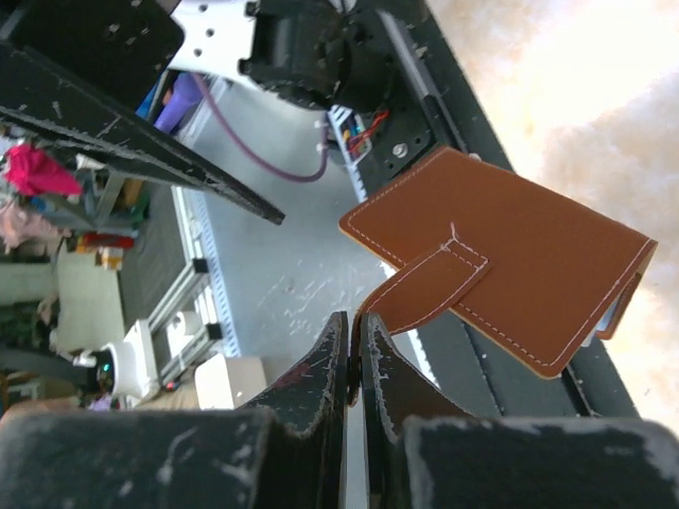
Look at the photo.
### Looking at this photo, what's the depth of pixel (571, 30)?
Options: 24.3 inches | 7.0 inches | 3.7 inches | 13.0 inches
13.0 inches

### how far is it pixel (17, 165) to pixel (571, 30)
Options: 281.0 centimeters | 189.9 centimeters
281.0 centimeters

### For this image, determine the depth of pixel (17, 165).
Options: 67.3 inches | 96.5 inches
96.5 inches

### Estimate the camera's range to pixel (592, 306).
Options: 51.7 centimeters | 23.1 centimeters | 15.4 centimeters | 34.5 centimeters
15.4 centimeters

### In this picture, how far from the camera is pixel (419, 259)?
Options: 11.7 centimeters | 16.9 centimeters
16.9 centimeters

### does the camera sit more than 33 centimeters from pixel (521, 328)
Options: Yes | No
No

